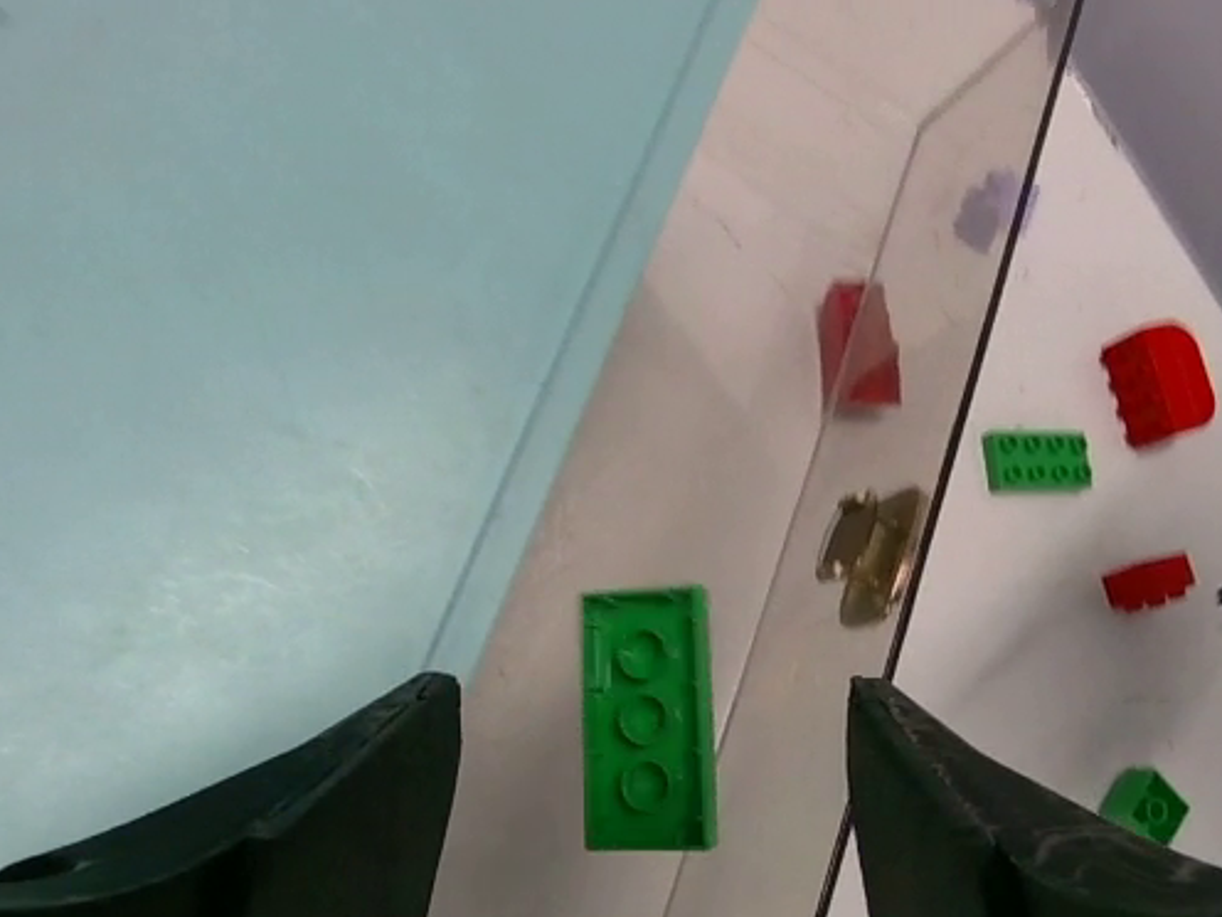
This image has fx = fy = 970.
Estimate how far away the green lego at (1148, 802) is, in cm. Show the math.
Physical span ≈ 3.9 cm
Endpoints: (1113, 785), (1182, 819)
Span in the image = sqrt((1182 - 1113)^2 + (819 - 785)^2) = 77 px
Distance = focal length * physical span / span in the image = 970 * 3.9 / 77 = 49.1 cm
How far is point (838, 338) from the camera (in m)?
0.48
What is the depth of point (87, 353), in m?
0.15
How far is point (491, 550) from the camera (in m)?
0.17
